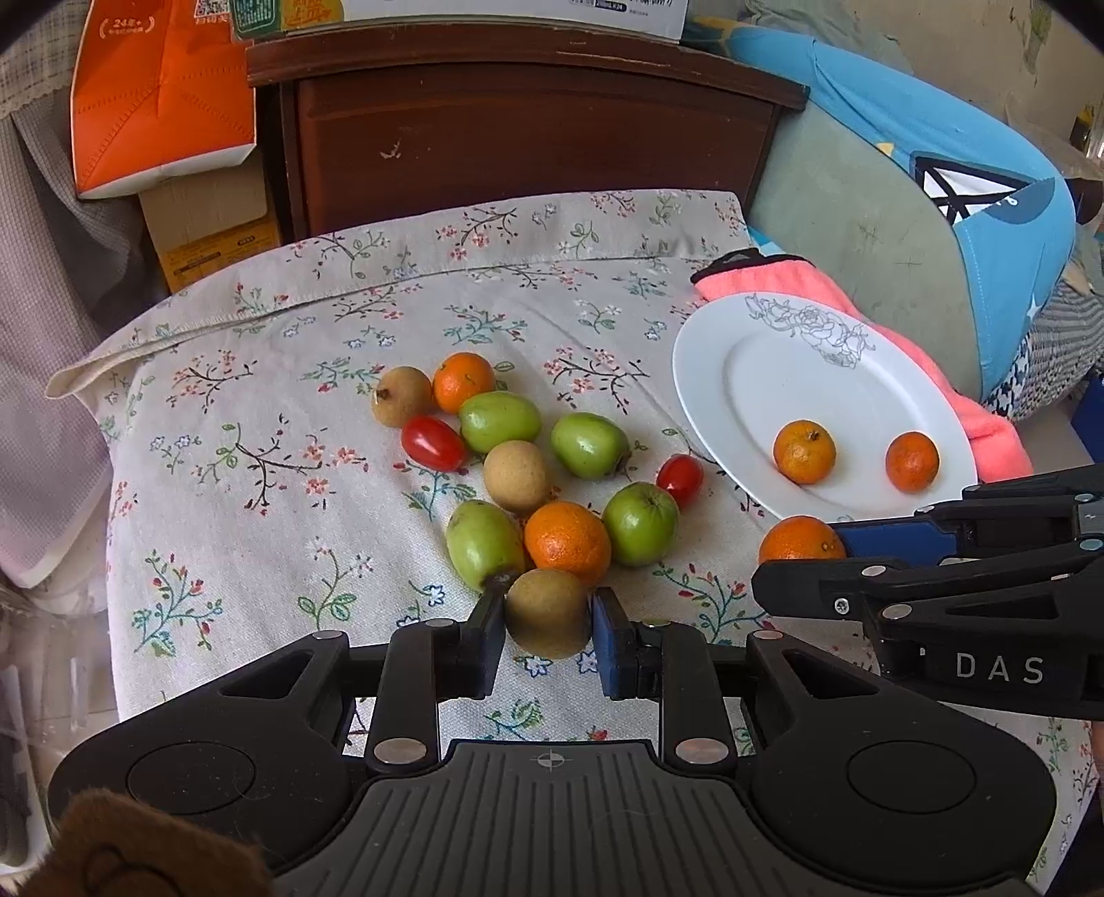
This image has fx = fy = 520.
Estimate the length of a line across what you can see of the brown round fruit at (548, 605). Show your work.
Actual size ≈ 2.6 cm
Edge pixels: (547, 658), (550, 569)
Size in pixels = √((550 - 547)² + (658 - 569)²) = 89 px
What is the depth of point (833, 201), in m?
0.40
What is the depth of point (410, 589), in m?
0.19
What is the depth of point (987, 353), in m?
0.31
